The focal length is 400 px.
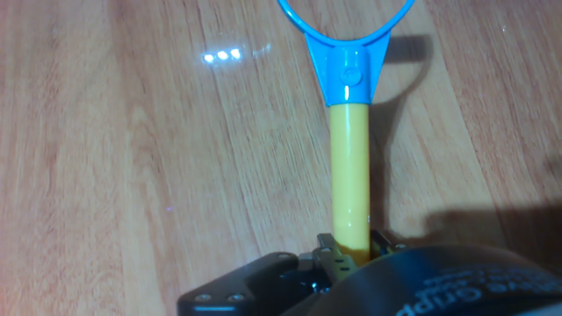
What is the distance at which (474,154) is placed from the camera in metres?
0.290

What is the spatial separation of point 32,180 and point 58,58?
11.4cm

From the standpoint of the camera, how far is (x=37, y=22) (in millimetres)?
378

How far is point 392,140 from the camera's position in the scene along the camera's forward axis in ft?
0.991

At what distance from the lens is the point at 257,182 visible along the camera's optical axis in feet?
1.007

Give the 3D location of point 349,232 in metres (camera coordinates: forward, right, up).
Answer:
(0.172, 0.027, -0.031)

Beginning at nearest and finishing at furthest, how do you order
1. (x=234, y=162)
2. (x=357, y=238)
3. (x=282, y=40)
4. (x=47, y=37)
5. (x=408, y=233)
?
(x=357, y=238)
(x=408, y=233)
(x=234, y=162)
(x=282, y=40)
(x=47, y=37)

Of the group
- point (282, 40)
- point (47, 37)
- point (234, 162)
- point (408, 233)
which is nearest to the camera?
point (408, 233)

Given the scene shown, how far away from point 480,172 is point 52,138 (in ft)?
1.133

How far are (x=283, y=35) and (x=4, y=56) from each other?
0.865ft

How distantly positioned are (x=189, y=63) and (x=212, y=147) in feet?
0.265

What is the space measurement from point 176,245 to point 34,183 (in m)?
0.137

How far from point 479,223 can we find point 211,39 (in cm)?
26.0

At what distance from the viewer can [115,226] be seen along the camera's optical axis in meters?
0.311

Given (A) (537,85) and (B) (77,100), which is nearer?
(A) (537,85)

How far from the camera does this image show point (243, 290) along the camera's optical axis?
11.6 cm

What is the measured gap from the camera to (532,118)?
292 mm

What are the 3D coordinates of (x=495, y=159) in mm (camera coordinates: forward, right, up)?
(288, 151, 0)

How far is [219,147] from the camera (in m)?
0.319

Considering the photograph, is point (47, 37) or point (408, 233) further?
point (47, 37)

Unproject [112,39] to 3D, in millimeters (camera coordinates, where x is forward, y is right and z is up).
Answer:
(362, -157, 109)

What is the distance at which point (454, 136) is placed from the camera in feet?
0.971

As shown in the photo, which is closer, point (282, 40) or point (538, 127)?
point (538, 127)
